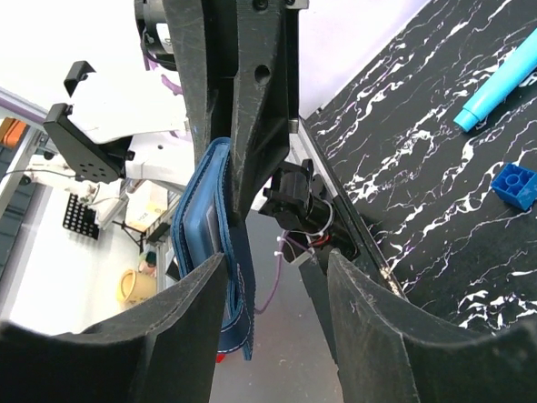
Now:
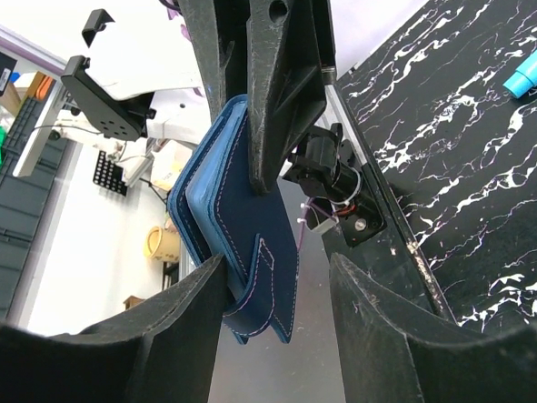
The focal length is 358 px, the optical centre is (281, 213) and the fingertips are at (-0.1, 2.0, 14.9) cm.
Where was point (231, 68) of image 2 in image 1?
[215, 113]
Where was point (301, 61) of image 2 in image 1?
[272, 112]
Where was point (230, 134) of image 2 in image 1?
[217, 171]
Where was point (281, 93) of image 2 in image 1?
[255, 139]
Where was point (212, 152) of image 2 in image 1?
[201, 186]
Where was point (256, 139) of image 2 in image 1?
[236, 178]
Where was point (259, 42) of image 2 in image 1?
[244, 96]
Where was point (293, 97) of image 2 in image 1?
[265, 143]
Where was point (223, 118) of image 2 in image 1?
[208, 157]
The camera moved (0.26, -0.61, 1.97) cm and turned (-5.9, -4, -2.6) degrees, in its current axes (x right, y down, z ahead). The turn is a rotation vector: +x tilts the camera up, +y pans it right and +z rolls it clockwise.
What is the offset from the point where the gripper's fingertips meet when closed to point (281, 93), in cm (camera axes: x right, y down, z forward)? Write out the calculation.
Same point in image 1: (255, 139)
Lens distortion: small
Without the rotation = (255, 139) rotated by (5.9, 4, 2.6) degrees = (284, 99)
Shift in y = 99 − 93 = 6 px, too small to triangulate
Depth by eye ≈ 17.5 cm
Right of the camera = (x − centre x) × depth ÷ focal length = (281 − 281) × 17.5 ÷ 358 = 0.0 cm
Down from the camera = (y − centre y) × depth ÷ focal length = (93 − 213) × 17.5 ÷ 358 = -5.9 cm
From the fingertips = (right, down, depth) − fingertips = (0.0, -5.9, 17.5) − (-0.1, 2.0, 14.9) = (0.1, -7.9, 2.6) cm
Would closing now pinch that exact spot? no
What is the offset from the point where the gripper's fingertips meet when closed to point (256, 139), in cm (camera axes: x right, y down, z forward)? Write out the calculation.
Same point in image 1: (236, 178)
Lens distortion: small
Without the rotation = (236, 178) rotated by (5.9, 4, 2.6) degrees = (263, 139)
Shift in x = 263 − 256 = 7 px, too small to triangulate
Depth by eye ≈ 16.0 cm
Right of the camera = (x − centre x) × depth ÷ focal length = (256 − 281) × 16.0 ÷ 358 = -1.1 cm
Down from the camera = (y − centre y) × depth ÷ focal length = (139 − 213) × 16.0 ÷ 358 = -3.3 cm
From the fingertips = (right, down, depth) − fingertips = (-1.1, -3.3, 16.0) − (-0.1, 2.0, 14.9) = (-1.0, -5.3, 1.1) cm
Would closing now pinch that exact spot? no
